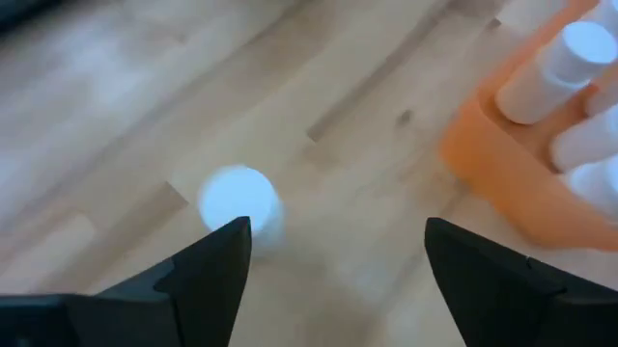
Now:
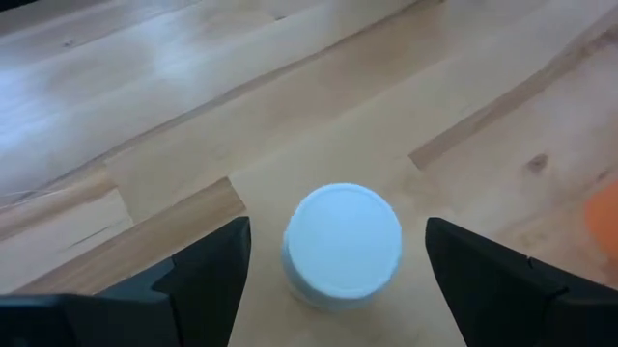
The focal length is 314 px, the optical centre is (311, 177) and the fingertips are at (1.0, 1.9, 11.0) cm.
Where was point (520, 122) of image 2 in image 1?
[390, 88]
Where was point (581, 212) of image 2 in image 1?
[437, 148]
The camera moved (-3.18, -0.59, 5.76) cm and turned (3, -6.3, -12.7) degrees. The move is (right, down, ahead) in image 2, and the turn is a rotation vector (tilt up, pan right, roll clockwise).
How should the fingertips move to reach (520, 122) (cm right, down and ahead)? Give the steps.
Match in image 1: (390, 88)
Lens distortion: small
Without the rotation = (390, 88) rotated by (-3, 6.3, 12.7) degrees = (443, 126)
Shift in x = 443 − 520 = -77 px
Pixels from centre = 443 − 311 = 132 px
Depth = (focal length × move right − pixels from centre × move ahead) / shift = (314 × (-3.18) − 132 × 5.76) / (-77) = (-998.52 − 760.32) / (-77) = -1758.84 / (-77) = 22.8 cm
Right of the camera ≈ 15.4 cm
Down from the camera ≈ -4.0 cm
Offset = (right, down, depth) − fingertips = (15.4, -4.0, 22.8) − (1.0, 1.9, 11.0) = (14.4, -5.9, 11.8) cm
Is that point where the fingertips would close? no
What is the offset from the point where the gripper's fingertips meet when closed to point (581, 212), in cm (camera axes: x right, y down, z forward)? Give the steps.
Match in image 1: (437, 148)
Lens distortion: small
Without the rotation = (437, 148) rotated by (-3, 6.3, 12.7) degrees = (480, 197)
Shift in x = 480 − 581 = -101 px
Pixels from centre = 480 − 311 = 169 px
Depth = (focal length × move right − pixels from centre × move ahead) / shift = (314 × (-3.18) − 169 × 5.76) / (-101) = (-998.52 − 973.44) / (-101) = -1971.96 / (-101) = 19.5 cm
Right of the camera ≈ 17.0 cm
Down from the camera ≈ 2.2 cm
Offset = (right, down, depth) − fingertips = (17.0, 2.2, 19.5) − (1.0, 1.9, 11.0) = (16.0, 0.3, 8.5) cm
Is that point where the fingertips would close? no
